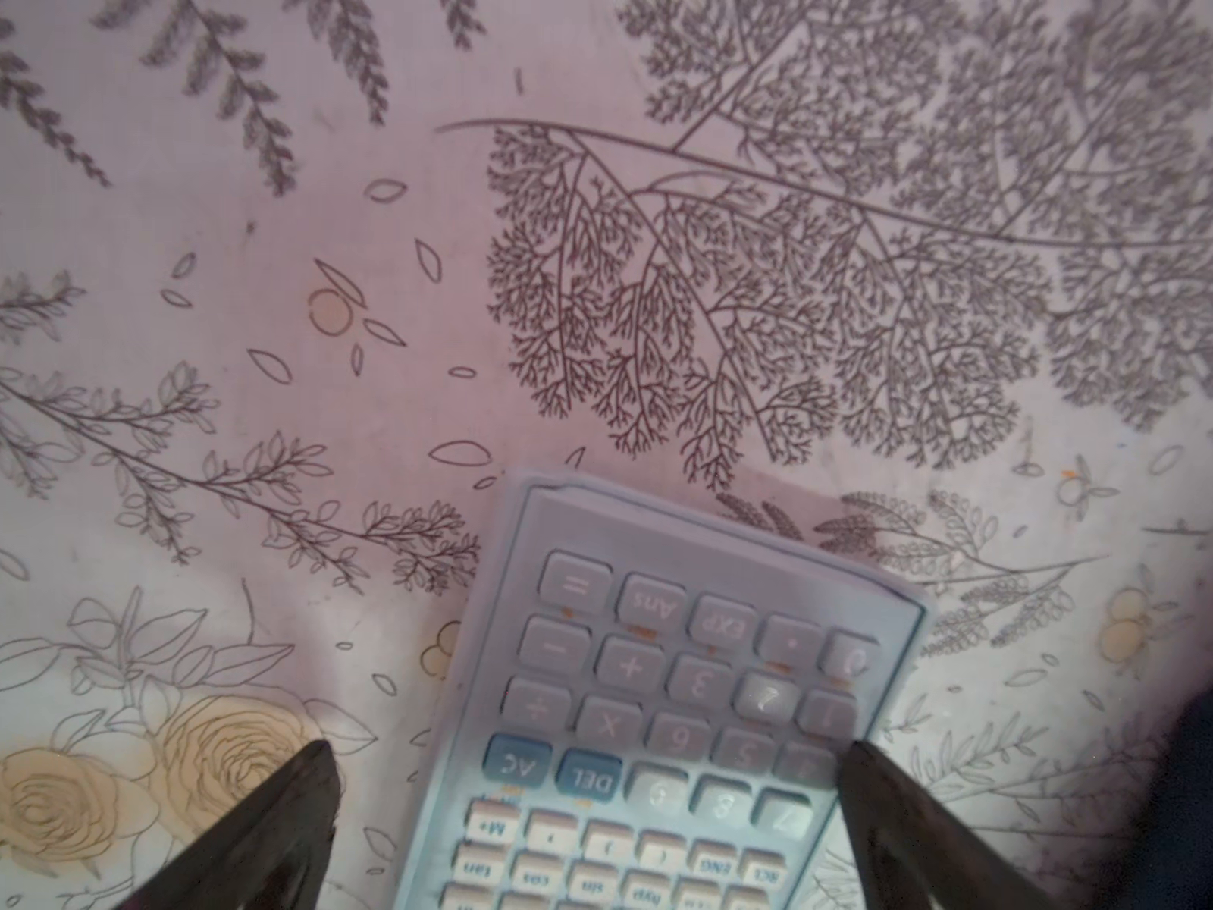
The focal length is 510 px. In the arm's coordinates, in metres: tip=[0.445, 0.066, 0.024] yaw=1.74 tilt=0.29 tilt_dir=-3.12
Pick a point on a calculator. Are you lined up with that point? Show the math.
Calculator: at (681, 658)
Where the gripper would land: (587, 772)
Error right in the image ≈ 0.016 m
Error up in the image ≈ 0.022 m
Image right, in the arm's axes = (cos(yaw), sin(yaw)) = (cos(1.74), sin(1.74)) = (-0.168, 0.986)
Image up, in the arm's axes = (-sin(yaw), cos(yaw)) = (-0.986, -0.168)
Move = error right · image right + error up · image up = 0.016 · (-0.168, 0.986) + 0.022 · (-0.986, -0.168) = (-0.024, 0.012) m
New position = tip + move = (0.445, 0.066) + (-0.024, 0.012) = (0.421, 0.078) m
Distance to move = √((-0.024)² + 0.012²) = 0.027 m
Lined up (within 0.02 m)? 0.027 ≥ 0.02, so no
